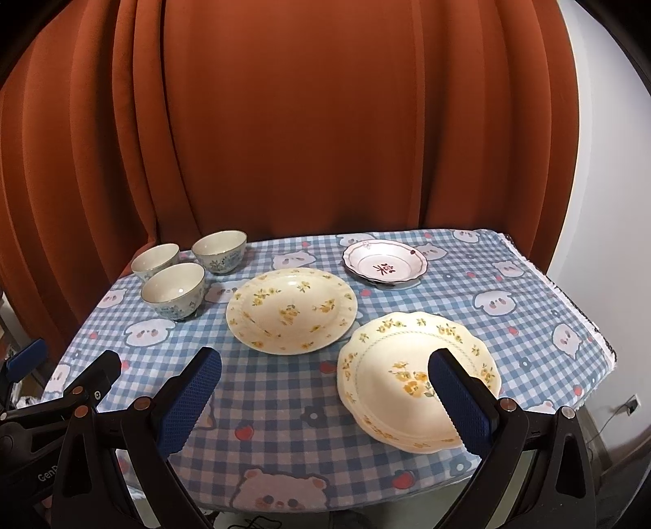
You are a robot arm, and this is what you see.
As seen in the photo, which lies farther from the camera: the surface at 367,215 or the surface at 239,147?
A: the surface at 239,147
B: the surface at 367,215
-> B
How far from the surface at 260,79 is the surface at 239,147?
A: 0.09 m
B: 0.17 m
C: 0.05 m
-> B
Tell me the distance from the viewpoint to the surface at 514,134.
A: 0.50 m
B: 0.20 m
C: 0.32 m
-> A
Which lies at a shorter distance from the camera: the surface at 427,248 or the surface at 143,362?
A: the surface at 427,248
B: the surface at 143,362
-> B
What's the 3D distance the surface at 427,248 to the surface at 143,362?
A: 1.02 m
B: 0.67 m
-> B
From the camera's point of view, which is nearer: the surface at 260,79 or the surface at 337,202?
A: the surface at 337,202
B: the surface at 260,79
-> B
I want to know how far the surface at 367,215 is from the surface at 337,202.
A: 0.06 m
B: 0.13 m
C: 0.09 m
D: 0.19 m
-> C
